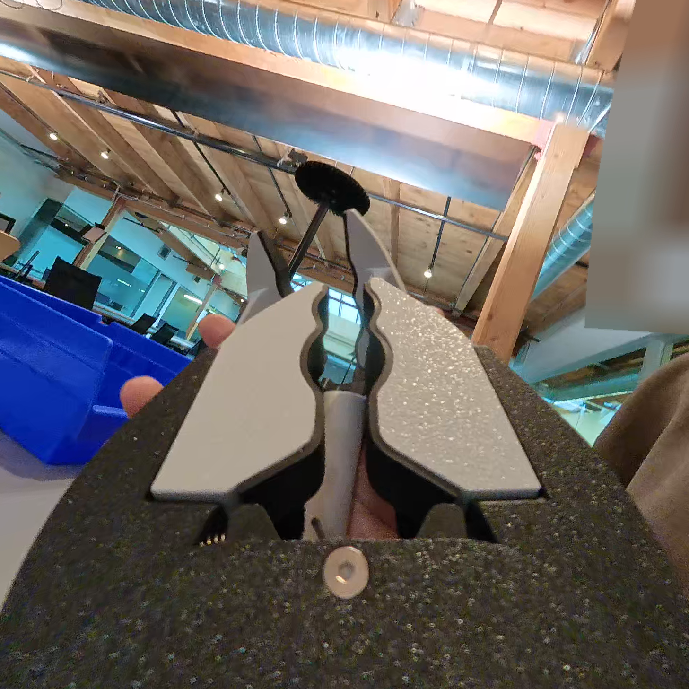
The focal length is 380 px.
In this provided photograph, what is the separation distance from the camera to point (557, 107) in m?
1.677

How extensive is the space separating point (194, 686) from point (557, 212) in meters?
2.277

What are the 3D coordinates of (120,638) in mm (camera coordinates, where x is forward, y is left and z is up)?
(48, 26, -33)

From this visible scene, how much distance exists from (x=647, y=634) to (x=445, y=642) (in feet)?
0.087

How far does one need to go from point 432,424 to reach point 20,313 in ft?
1.317

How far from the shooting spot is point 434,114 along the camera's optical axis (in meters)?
2.253

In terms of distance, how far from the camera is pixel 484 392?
8.3cm

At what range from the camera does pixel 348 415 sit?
162 millimetres

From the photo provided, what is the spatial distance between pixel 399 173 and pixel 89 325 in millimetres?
2219

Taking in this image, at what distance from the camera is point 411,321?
0.341 feet

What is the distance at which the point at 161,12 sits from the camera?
2.159 meters

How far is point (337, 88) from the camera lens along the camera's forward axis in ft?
7.866

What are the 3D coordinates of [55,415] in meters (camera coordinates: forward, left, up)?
(0.306, 0.223, -0.052)

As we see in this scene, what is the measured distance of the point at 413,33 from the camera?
5.799 feet

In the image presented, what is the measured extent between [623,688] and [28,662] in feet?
0.221

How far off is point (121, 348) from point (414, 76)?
201.5cm

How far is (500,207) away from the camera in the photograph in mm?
2188

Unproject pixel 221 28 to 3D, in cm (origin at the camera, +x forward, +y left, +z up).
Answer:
(208.0, 71.1, 185.6)
